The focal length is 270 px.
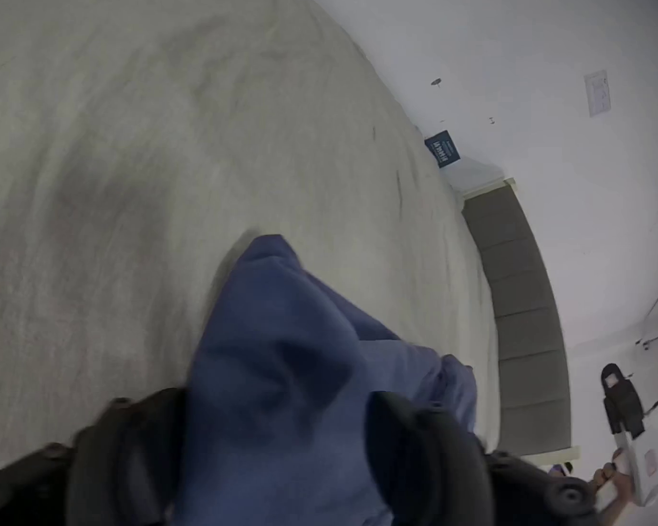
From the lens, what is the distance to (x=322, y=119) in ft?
0.824

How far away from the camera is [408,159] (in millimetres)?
528

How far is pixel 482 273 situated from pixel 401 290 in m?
0.830

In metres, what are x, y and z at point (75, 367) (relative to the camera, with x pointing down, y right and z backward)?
(0.035, -0.083, -0.058)

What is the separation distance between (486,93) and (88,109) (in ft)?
4.204

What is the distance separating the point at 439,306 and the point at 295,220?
343 millimetres

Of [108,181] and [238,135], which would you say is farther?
[238,135]

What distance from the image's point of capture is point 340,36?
1.803 feet

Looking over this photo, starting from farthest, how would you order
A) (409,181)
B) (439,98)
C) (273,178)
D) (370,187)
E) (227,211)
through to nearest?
1. (439,98)
2. (409,181)
3. (370,187)
4. (273,178)
5. (227,211)

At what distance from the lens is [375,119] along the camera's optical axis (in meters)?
0.420

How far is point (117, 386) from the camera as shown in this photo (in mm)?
69

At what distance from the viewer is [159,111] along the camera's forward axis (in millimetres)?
108

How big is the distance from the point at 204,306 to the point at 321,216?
0.389ft

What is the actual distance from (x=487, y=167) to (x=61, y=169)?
4.909 feet

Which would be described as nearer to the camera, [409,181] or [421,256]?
[421,256]

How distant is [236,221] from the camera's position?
13.6cm

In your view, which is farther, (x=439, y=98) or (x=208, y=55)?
(x=439, y=98)

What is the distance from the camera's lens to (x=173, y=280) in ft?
0.329

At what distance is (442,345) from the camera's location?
415mm

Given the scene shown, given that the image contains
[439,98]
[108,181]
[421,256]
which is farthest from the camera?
[439,98]

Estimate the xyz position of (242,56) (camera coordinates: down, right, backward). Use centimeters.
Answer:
(-17.4, -6.4, -17.5)

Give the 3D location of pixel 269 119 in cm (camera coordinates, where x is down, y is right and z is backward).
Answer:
(-10.8, -4.1, -18.2)

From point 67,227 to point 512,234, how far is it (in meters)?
1.290
